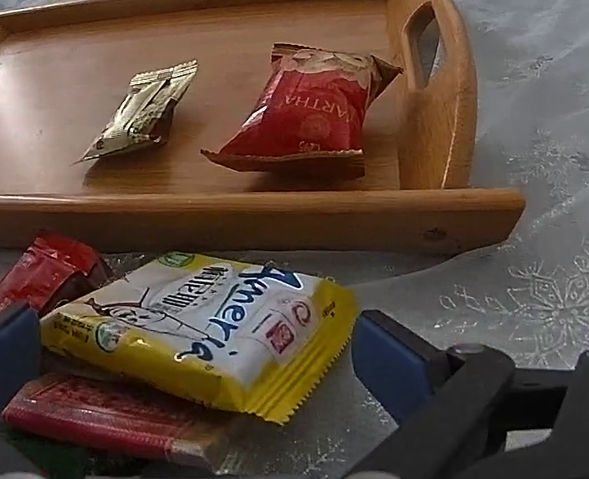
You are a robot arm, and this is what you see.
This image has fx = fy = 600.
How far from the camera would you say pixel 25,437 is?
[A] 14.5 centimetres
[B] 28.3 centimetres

[A]

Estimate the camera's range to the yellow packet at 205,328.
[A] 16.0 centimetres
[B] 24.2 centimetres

[A]

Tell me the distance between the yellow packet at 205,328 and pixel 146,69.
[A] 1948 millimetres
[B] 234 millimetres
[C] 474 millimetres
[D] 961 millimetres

[B]

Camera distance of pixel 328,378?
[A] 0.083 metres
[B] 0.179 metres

[B]

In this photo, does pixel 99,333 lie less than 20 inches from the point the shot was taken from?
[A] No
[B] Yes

[B]

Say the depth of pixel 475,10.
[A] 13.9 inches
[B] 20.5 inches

[A]

